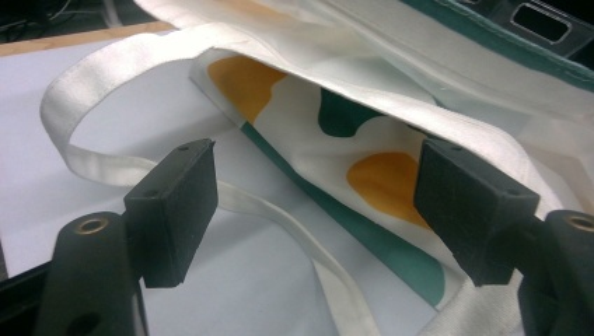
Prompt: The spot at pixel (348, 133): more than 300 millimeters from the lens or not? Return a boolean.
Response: false

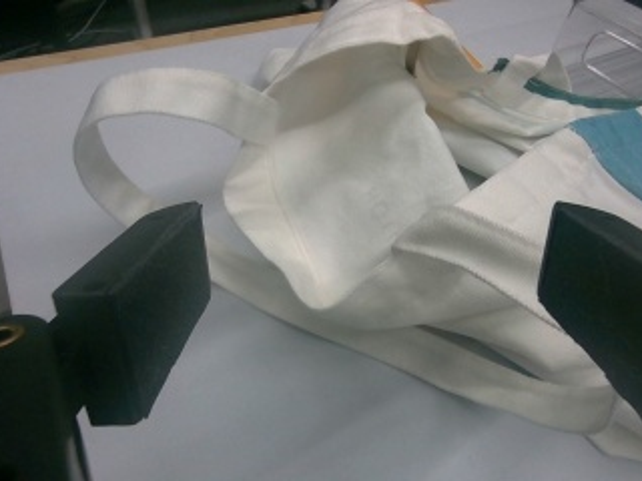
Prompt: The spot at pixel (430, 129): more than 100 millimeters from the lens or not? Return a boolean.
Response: true

